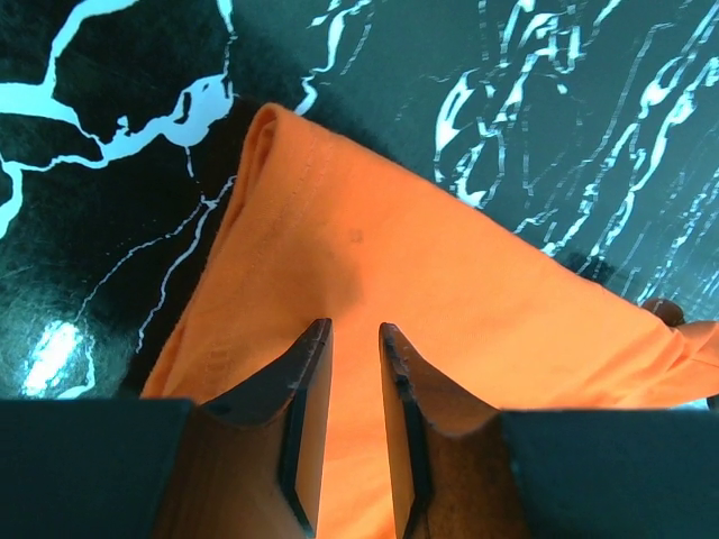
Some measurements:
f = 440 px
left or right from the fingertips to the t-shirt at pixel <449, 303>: right
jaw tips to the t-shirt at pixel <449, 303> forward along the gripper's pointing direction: 3.3 cm
